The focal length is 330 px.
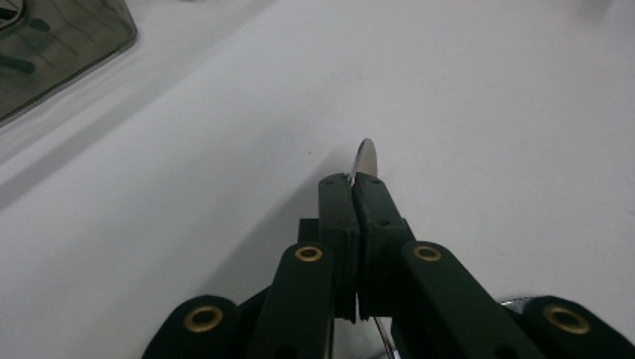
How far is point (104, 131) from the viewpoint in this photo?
133mm

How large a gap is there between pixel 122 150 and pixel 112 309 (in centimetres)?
6.1

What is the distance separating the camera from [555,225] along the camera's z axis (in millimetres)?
139

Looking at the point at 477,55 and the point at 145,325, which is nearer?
the point at 145,325

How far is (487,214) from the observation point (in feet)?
0.451

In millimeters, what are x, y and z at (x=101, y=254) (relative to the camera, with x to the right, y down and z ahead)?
(-75, 26, 113)

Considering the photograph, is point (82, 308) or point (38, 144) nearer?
point (82, 308)

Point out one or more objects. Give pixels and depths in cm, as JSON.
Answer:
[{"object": "metal spoon", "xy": [365, 159], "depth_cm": 13.3}]

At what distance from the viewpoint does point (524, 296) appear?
4.88 inches

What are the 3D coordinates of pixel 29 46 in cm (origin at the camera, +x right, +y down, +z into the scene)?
(-10.5, -4.9, 11.9)

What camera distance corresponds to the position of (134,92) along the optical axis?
0.143 metres

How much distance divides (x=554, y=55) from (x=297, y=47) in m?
0.148

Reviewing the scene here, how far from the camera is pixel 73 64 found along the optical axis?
13.6 cm

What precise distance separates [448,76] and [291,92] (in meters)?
0.083

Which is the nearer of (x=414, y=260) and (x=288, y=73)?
(x=414, y=260)

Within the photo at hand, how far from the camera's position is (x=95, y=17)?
0.437ft

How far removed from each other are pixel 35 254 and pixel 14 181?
0.102 ft

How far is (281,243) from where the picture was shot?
12.2 centimetres
